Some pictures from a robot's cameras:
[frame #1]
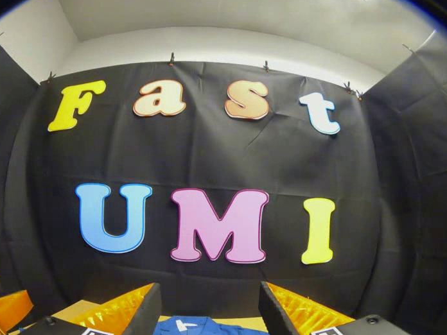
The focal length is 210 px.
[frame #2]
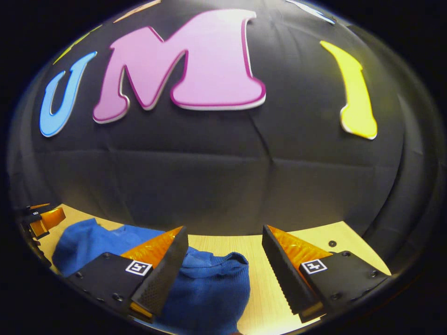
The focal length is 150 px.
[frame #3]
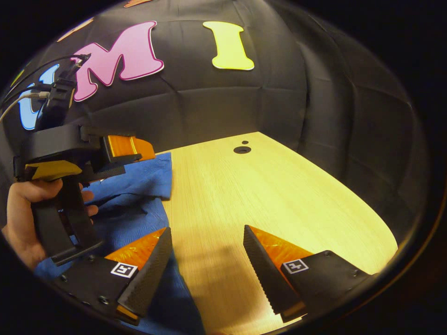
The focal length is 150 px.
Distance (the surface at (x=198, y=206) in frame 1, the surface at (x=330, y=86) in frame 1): 45.0 in
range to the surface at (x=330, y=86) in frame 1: 42.8 in
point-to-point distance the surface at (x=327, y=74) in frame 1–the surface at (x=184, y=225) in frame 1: 55.3 in
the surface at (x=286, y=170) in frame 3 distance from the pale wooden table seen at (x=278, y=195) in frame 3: 3.9 in
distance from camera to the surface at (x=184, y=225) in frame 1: 27.6 in
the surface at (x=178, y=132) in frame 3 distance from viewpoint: 19.7 in
